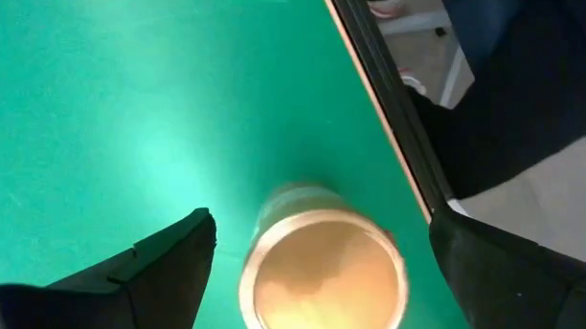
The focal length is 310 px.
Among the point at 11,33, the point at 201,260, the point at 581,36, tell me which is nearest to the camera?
the point at 201,260

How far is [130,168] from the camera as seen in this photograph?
20.6 centimetres

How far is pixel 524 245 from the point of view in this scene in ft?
0.242

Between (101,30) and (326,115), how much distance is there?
0.156 meters

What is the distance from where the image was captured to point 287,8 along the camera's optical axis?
0.206 metres

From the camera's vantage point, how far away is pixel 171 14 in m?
0.201

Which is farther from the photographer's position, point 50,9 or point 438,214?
point 50,9

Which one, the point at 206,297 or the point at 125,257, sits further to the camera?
the point at 206,297

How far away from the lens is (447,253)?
0.094 m

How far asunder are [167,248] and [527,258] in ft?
0.267

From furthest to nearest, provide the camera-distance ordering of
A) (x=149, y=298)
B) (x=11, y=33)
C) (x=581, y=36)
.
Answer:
(x=581, y=36)
(x=11, y=33)
(x=149, y=298)

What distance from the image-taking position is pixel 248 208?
21.3cm

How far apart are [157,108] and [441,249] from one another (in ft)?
0.608

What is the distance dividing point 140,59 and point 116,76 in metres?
0.019

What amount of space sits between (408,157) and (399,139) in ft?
0.047

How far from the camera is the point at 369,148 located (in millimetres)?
216

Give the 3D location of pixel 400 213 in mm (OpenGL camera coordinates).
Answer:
(77, -35, -220)

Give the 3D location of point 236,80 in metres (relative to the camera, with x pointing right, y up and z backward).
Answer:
(-0.038, 0.055, -0.207)

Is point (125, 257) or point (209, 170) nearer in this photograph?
point (125, 257)

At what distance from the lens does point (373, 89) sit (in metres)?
0.216

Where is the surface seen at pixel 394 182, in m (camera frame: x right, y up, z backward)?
(0.071, -0.013, -0.219)

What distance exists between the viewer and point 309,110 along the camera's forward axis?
211mm
